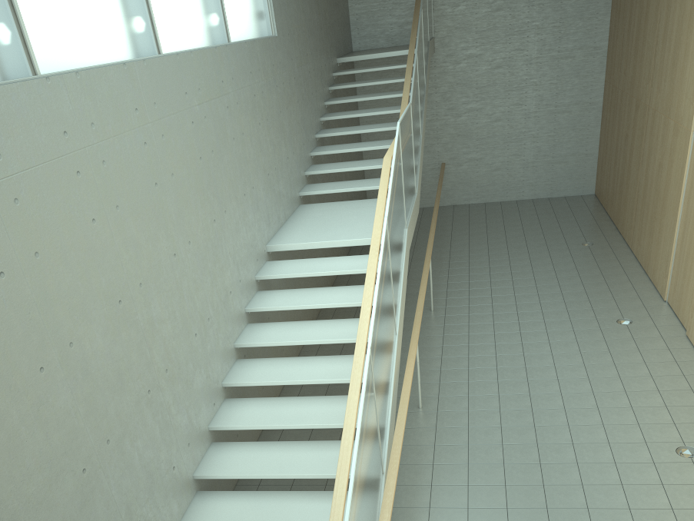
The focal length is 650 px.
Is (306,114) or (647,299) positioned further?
(306,114)

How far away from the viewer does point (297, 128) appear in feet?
30.8

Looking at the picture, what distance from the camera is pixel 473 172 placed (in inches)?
572

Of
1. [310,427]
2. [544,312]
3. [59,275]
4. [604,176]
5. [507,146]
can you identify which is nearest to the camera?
[59,275]

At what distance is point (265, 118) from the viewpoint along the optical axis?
796cm

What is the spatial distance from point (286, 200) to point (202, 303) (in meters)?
3.13

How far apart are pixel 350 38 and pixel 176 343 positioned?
10268 millimetres

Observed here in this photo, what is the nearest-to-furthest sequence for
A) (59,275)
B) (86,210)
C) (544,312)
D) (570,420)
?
(59,275) < (86,210) < (570,420) < (544,312)

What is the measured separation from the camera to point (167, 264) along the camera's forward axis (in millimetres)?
5070

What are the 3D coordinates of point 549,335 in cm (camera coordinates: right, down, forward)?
(252, 91, 817)

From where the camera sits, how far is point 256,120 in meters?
7.61

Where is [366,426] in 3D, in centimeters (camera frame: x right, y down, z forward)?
(12, 104, 408)

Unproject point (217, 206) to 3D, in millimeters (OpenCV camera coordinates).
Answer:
(-1152, -446, 6202)

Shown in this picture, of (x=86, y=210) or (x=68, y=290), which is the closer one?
(x=68, y=290)

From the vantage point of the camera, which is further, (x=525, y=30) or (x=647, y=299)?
(x=525, y=30)

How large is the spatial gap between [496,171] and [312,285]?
253 inches

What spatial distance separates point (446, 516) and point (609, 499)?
1.35m

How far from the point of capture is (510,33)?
13716 mm

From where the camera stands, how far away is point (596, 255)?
1075cm

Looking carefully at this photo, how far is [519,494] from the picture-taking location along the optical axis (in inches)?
207

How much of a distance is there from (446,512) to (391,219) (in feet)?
8.43

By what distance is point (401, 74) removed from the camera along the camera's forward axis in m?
14.2

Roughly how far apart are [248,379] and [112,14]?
9.14ft
